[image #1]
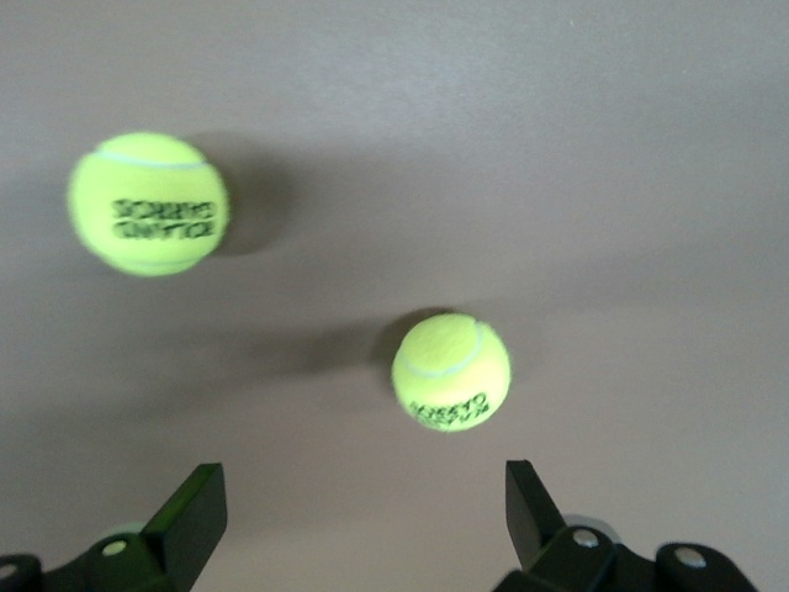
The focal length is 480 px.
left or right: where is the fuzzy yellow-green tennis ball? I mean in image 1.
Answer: left
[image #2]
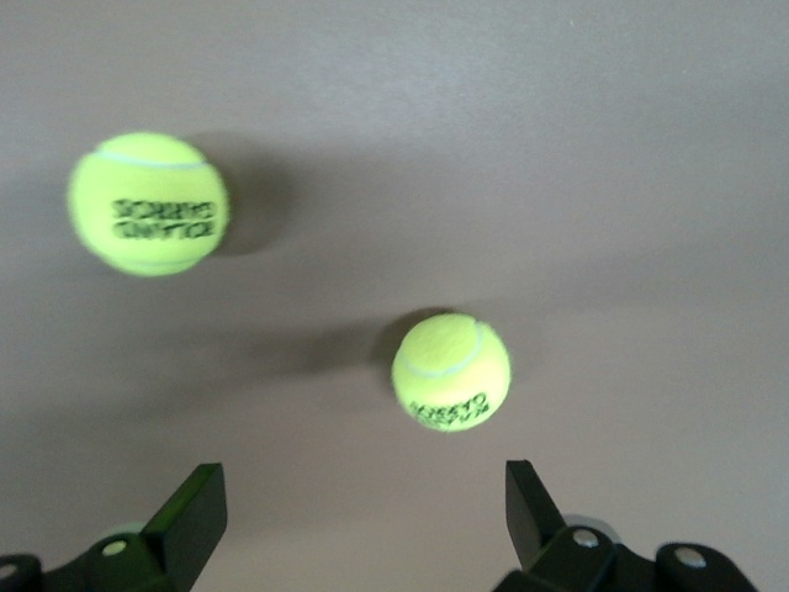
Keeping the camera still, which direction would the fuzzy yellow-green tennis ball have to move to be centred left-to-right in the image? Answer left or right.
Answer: right
